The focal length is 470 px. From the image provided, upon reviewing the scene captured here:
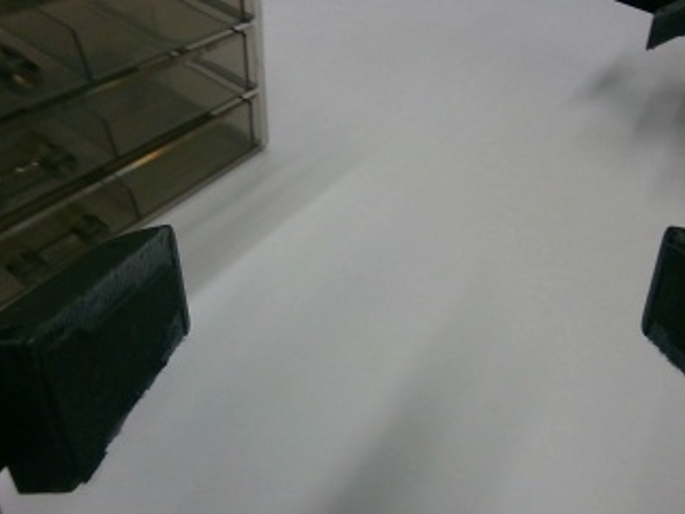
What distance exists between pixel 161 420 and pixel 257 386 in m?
0.033

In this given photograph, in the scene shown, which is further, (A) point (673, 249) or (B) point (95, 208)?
(B) point (95, 208)

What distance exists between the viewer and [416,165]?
0.266 meters

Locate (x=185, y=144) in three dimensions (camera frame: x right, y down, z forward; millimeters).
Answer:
(-70, -50, 214)

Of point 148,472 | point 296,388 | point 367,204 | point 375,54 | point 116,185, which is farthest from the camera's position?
point 375,54

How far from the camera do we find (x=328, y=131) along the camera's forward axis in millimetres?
279

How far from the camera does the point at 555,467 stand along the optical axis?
0.162 m

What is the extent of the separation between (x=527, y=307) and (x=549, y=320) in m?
0.011

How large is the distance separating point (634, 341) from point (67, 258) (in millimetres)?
245

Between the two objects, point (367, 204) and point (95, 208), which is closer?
point (95, 208)

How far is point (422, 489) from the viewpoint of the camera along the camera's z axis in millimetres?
155

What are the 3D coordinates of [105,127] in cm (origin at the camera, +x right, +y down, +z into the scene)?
(-8.7, -4.8, 17.9)

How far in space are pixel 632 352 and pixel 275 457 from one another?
0.519ft

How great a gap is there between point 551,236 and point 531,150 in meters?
0.075

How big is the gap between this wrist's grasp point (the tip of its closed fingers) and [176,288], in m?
0.055

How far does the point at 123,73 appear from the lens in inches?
6.85

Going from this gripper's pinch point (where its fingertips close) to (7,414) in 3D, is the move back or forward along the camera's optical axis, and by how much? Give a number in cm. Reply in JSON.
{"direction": "back", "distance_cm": 5.2}

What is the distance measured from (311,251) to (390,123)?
0.118 metres

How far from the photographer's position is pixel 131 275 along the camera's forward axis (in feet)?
0.242

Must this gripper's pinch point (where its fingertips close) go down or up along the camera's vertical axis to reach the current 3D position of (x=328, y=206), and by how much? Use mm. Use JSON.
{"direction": "up", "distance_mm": 28}

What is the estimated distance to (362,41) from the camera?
0.355m

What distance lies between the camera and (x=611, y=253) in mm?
234

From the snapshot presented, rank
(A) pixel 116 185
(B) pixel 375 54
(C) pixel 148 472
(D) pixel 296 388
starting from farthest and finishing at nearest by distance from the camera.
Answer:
(B) pixel 375 54, (A) pixel 116 185, (D) pixel 296 388, (C) pixel 148 472

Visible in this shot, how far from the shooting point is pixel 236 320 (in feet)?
0.629

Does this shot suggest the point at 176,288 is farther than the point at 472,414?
No

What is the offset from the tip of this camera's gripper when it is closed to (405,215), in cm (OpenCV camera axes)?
(1.4, -2.4, 12.8)

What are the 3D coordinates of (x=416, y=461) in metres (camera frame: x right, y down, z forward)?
(0.026, 0.072, 0.161)
